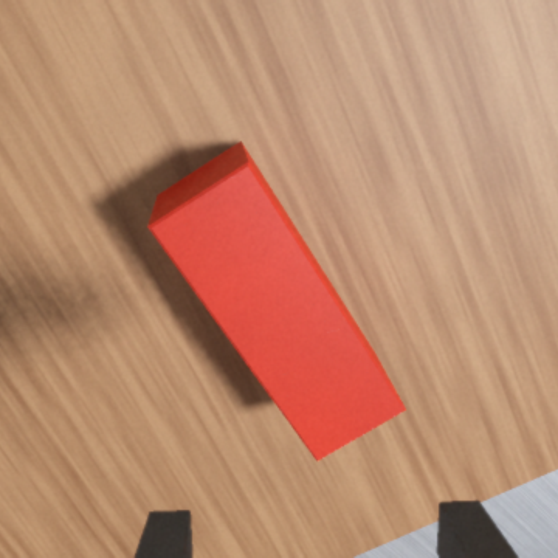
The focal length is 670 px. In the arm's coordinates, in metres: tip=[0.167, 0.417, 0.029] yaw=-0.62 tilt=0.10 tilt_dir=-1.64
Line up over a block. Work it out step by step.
Block: at (273, 301)
Going straight down, the gripper lands at: (266, 315)
Error right in the image ≈ 0.002 m
Error up in the image ≈ 0.004 m
Image right, in the arm's axes = (cos(yaw), sin(yaw)) = (cos(-0.62), sin(-0.62)) = (0.814, -0.581)
Image up, in the arm's axes = (-sin(yaw), cos(yaw)) = (0.581, 0.814)
Move = error right × image right + error up × image up = 0.002 × (0.814, -0.581) + 0.004 × (0.581, 0.814) = (0.004, 0.002) m
New position = tip + move = (0.167, 0.417) + (0.004, 0.002) = (0.171, 0.419) m
Length of the move = √(0.004² + 0.002²) = 0.004 m
Lined up to begin with (within 0.02 m)? 0.004 < 0.02, so yes
